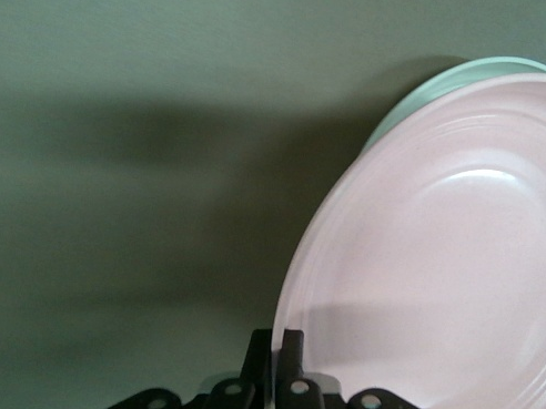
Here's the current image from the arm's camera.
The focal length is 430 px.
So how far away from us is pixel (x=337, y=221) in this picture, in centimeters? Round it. 15 cm
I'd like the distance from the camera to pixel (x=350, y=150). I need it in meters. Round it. 0.26 m
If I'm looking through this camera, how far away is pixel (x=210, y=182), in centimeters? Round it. 24 cm
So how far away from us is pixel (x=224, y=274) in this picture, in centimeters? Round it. 26 cm
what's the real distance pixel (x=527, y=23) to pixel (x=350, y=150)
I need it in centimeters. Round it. 14 cm
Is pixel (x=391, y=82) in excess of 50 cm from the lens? no
